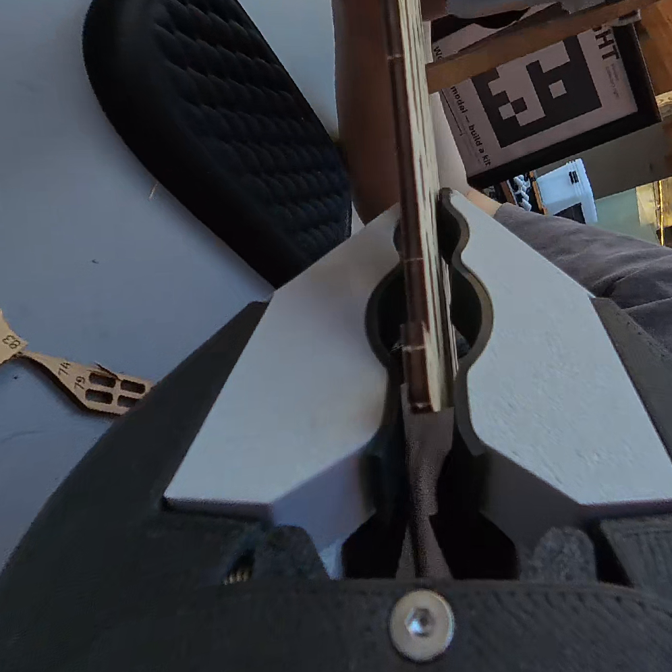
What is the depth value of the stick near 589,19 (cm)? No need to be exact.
14 centimetres
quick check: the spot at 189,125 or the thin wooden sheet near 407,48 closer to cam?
The thin wooden sheet near 407,48
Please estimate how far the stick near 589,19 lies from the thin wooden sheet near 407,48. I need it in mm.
92 millimetres
